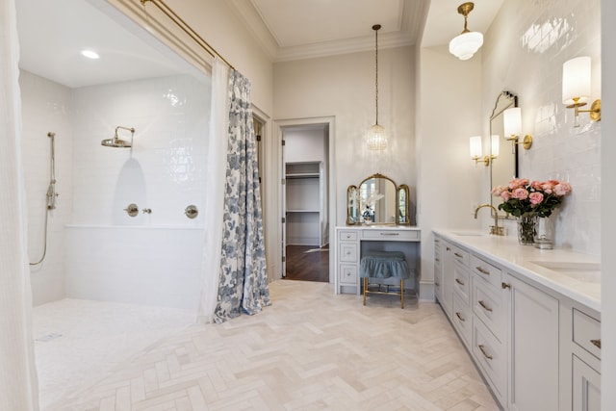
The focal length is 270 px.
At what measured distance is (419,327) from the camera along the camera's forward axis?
8.20 feet

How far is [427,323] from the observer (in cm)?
258

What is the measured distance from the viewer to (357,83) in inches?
153

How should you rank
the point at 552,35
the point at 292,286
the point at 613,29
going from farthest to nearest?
the point at 292,286, the point at 552,35, the point at 613,29

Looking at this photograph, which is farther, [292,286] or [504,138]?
[292,286]

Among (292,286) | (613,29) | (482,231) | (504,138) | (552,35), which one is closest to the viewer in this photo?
(613,29)

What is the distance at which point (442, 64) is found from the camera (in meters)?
3.18

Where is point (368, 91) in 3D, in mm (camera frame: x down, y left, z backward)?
(-1600, -847, -3842)

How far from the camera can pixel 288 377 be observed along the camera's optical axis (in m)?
1.77

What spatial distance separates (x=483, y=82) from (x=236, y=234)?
320cm

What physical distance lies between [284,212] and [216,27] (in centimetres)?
252

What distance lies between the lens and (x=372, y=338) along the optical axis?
230cm

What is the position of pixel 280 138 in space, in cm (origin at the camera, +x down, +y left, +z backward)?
(-104, 43, -423)

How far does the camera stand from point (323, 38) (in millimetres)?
3783

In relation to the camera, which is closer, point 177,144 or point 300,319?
point 300,319

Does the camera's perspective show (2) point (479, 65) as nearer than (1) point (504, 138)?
No

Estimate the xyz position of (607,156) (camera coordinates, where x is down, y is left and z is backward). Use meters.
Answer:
(-0.11, -0.66, -0.60)

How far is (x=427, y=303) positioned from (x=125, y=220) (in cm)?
378

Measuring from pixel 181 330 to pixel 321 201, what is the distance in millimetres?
4885

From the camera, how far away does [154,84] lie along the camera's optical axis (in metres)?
3.33

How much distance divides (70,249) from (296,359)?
332 centimetres

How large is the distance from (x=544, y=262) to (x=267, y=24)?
147 inches

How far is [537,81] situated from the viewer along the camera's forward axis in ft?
6.63
